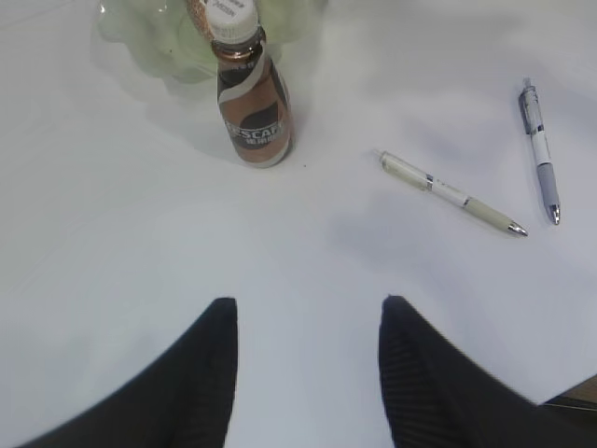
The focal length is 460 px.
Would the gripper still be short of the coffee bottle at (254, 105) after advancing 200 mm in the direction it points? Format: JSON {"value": true}
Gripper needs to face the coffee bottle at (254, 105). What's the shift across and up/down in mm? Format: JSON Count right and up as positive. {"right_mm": -38, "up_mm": 23}
